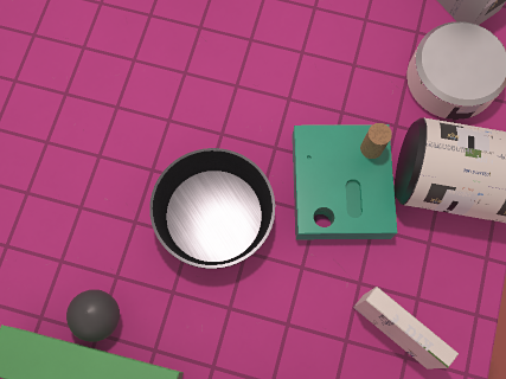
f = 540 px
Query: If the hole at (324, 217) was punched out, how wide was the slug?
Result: about 1.8 centimeters
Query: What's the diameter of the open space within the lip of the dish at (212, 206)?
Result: about 10.1 centimeters
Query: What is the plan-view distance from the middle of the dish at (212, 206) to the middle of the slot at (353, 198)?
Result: about 12.2 centimeters
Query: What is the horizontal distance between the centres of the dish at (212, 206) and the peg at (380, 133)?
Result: about 15.1 centimeters
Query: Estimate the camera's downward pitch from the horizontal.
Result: about 71°
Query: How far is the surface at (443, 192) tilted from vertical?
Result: about 33°
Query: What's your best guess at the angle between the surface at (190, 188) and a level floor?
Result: about 0°
